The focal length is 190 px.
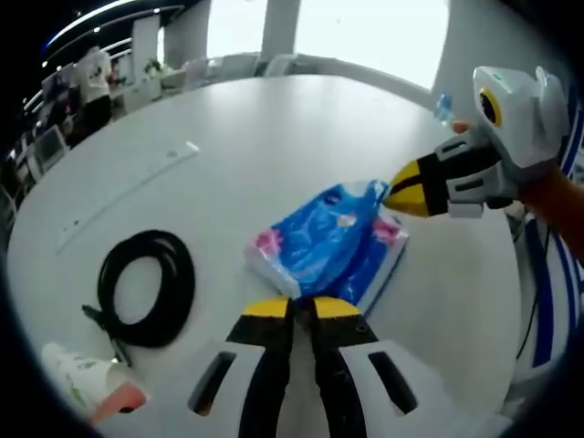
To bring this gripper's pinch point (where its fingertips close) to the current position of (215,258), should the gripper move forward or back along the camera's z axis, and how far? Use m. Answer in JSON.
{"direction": "forward", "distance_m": 0.026}

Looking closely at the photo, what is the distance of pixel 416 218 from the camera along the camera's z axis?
214mm

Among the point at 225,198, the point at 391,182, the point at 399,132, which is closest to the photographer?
the point at 391,182

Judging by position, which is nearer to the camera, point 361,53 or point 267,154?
point 267,154

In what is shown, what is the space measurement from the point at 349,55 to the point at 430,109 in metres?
1.07

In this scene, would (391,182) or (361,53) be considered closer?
(391,182)

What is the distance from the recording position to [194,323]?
110 millimetres

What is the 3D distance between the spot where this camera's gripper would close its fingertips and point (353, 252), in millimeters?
47

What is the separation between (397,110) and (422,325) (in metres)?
0.87

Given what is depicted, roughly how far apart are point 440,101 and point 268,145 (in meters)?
1.30

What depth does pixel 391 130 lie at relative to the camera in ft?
1.45

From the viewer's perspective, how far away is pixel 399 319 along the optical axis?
128mm

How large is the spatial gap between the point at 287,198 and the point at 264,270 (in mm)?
95

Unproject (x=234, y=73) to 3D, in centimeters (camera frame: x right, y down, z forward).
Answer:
(-75.3, -161.9, 169.8)

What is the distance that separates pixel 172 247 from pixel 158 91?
125.42 inches

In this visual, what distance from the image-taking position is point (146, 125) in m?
0.35

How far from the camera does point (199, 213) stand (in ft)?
0.59

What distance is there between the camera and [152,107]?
0.47 metres

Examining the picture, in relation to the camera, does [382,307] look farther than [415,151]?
No

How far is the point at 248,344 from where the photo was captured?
0.199 feet

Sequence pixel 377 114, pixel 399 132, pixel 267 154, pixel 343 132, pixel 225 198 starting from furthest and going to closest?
pixel 377 114
pixel 399 132
pixel 343 132
pixel 267 154
pixel 225 198

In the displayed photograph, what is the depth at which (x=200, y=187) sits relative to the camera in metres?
0.21

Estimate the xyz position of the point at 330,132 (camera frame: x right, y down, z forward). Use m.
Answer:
(0.061, -0.161, 0.355)

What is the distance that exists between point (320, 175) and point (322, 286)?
0.17 m

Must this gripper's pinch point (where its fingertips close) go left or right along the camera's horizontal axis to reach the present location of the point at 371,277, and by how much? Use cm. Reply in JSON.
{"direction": "right", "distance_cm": 5.8}

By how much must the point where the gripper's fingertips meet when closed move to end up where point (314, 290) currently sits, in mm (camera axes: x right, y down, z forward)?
(11, -6, -17)

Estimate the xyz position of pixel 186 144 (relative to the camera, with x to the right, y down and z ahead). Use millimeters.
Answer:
(-193, -119, 275)
